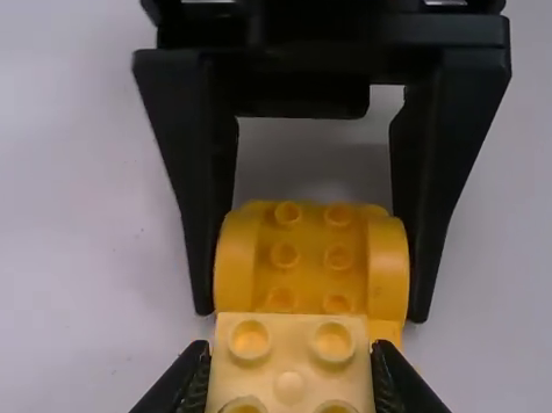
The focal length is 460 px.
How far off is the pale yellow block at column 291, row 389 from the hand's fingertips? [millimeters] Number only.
5

